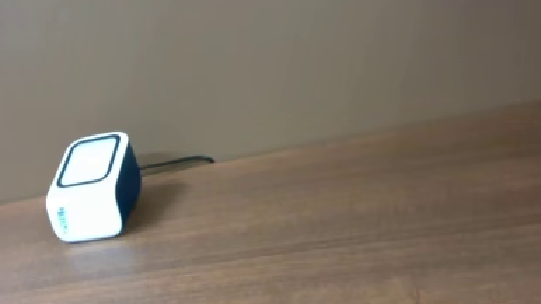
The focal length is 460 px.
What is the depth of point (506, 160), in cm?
46.6
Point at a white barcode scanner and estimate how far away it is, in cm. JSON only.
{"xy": [94, 187], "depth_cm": 51.3}
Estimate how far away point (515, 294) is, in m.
0.313
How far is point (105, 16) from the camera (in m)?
0.567
